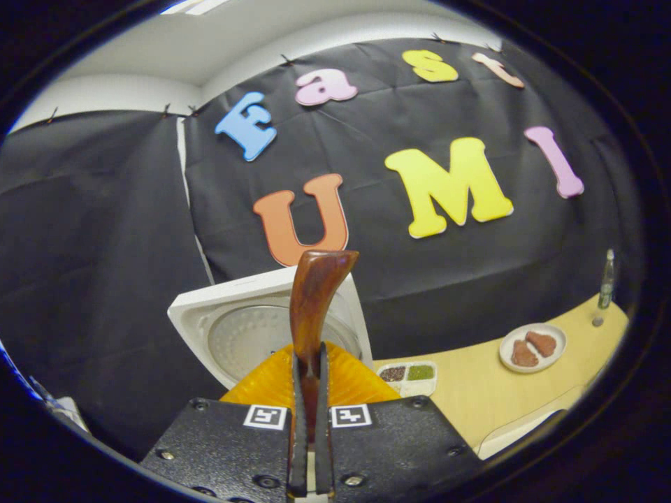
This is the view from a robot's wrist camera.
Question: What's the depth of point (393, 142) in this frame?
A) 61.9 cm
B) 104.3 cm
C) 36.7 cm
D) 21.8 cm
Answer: A

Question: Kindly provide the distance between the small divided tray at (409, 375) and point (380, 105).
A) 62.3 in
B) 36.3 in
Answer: B

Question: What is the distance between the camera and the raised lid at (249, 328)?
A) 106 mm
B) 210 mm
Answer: B

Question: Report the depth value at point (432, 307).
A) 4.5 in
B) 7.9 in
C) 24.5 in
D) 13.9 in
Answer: C

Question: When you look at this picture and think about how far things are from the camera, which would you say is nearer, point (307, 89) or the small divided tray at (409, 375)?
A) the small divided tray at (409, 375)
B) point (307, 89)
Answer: A

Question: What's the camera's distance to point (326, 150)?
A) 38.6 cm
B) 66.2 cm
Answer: B

